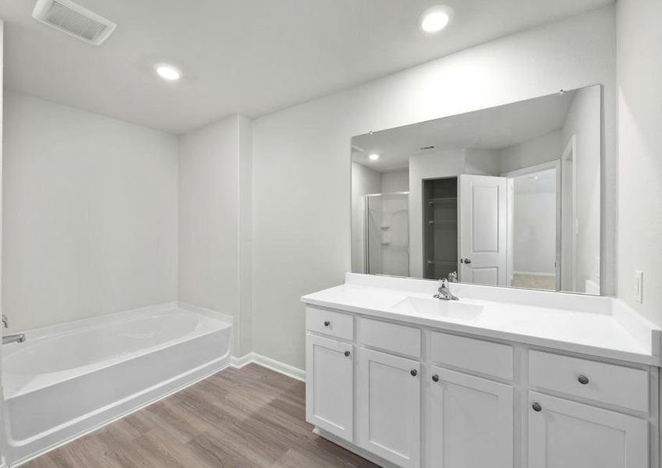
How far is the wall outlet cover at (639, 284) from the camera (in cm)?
120.5
